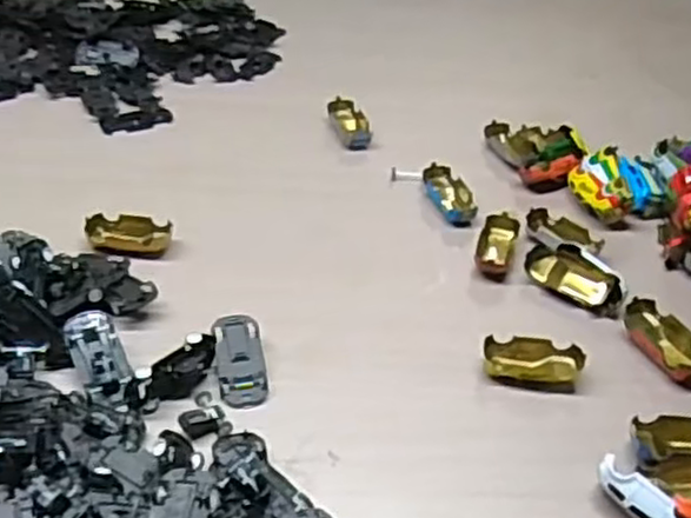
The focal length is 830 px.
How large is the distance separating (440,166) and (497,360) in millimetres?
215

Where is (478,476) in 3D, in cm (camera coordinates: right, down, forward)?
(7.7, 12.6, 47.9)

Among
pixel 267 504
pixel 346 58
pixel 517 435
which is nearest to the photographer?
pixel 267 504

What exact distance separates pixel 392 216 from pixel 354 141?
109mm

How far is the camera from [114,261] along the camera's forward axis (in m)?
0.59

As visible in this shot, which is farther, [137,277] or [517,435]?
[137,277]

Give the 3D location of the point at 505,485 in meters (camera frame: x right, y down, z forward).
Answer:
(0.092, 0.130, 0.475)

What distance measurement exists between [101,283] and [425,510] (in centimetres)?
26.3

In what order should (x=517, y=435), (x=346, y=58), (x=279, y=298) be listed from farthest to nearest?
(x=346, y=58) > (x=279, y=298) > (x=517, y=435)

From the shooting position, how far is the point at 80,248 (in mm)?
612

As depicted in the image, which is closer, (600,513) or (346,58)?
(600,513)

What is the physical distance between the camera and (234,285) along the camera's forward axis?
23.40 inches

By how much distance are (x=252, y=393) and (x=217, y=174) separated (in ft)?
0.80

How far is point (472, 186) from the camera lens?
703 millimetres

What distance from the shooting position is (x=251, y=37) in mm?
904

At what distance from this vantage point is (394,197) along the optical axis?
694 millimetres

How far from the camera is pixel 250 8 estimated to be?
94.9 centimetres

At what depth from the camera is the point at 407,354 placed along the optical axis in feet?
1.83

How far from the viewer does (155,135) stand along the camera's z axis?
0.74 meters

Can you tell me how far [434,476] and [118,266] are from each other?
26.3cm

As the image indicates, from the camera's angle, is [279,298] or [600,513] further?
[279,298]

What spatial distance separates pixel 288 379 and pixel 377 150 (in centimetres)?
28.5

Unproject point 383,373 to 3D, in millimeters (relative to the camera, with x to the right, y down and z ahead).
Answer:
(25, 75, 544)
